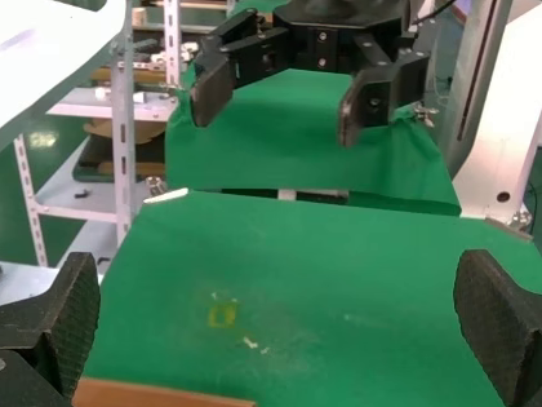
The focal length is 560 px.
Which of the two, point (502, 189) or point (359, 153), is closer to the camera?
point (359, 153)

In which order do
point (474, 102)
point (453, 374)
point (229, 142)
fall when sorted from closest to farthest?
1. point (453, 374)
2. point (229, 142)
3. point (474, 102)

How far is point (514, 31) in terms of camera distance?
1713 millimetres

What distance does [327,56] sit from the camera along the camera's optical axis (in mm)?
347

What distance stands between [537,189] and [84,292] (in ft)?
9.80

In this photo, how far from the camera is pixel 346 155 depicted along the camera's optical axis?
140.2cm

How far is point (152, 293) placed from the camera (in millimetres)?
695

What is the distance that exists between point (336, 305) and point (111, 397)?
30.4 cm

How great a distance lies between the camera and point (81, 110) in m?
1.50

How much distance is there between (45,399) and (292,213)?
0.80 m

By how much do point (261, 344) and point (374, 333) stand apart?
0.14m

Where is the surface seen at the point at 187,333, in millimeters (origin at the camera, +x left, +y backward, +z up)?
(97, -641, -151)

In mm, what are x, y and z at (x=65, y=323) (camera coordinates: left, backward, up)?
(46, -122, -27)

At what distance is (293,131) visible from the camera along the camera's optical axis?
1.38m

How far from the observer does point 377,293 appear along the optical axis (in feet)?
2.40

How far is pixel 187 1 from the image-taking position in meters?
2.49

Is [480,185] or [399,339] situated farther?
[480,185]

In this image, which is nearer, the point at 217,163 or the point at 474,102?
the point at 217,163

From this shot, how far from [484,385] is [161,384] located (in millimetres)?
346

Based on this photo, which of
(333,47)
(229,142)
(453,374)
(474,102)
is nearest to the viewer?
(333,47)

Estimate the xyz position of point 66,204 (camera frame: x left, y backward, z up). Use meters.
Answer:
(0.630, -1.694, -0.004)

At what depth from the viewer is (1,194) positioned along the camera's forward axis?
2.31 meters

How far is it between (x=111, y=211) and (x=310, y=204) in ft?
3.10
